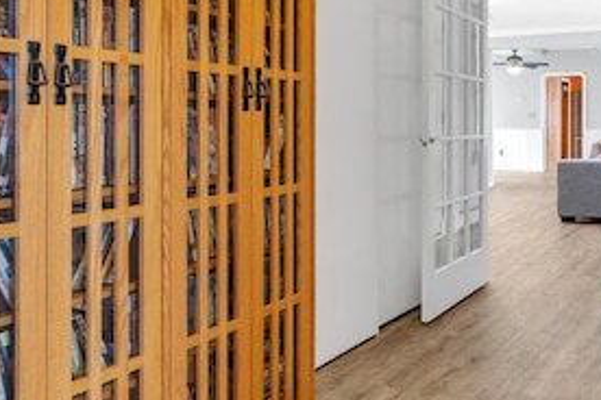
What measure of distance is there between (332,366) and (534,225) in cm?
412

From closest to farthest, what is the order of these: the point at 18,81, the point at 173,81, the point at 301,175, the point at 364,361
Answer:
the point at 18,81
the point at 173,81
the point at 301,175
the point at 364,361

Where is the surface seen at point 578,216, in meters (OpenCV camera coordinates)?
(2.73, 0.19, 6.55)

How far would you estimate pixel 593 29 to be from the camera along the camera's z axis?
30.2 feet

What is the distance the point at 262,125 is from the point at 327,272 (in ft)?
3.70

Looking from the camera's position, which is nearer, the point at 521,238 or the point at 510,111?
the point at 521,238

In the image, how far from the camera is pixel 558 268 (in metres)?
4.58

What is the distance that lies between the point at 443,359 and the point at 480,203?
1.29 m

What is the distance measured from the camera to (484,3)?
13.0 ft

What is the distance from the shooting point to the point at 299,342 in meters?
2.20

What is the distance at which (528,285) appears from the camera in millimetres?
4135

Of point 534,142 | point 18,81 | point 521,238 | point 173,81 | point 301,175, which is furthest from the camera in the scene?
point 534,142

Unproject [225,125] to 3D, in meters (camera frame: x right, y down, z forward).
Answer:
(-0.18, -0.20, 1.88)

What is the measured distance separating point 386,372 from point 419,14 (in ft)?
6.07

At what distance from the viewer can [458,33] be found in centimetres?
368

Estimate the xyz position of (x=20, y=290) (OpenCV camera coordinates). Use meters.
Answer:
(-0.49, 0.15, 1.44)

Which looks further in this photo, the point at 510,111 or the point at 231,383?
the point at 510,111

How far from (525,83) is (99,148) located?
40.6ft

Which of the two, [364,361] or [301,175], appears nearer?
[301,175]

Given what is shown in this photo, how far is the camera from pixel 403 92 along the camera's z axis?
3480 mm

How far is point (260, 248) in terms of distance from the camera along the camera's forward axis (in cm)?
202

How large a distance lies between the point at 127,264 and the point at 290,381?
739 millimetres

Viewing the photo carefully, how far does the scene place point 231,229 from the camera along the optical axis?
76.2 inches
